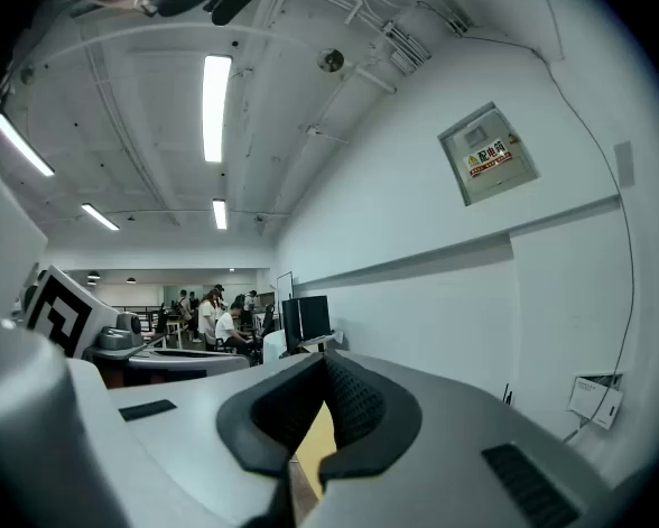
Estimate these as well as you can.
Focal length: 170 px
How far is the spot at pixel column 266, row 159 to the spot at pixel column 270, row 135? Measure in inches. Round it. 19 in
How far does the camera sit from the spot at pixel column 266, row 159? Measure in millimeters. 2295 mm
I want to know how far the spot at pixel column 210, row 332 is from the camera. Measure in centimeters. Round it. 239 cm
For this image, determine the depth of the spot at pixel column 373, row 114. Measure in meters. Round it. 1.43 m
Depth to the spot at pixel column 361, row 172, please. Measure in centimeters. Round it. 165 cm
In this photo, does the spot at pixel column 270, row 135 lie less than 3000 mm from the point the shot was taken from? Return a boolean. true
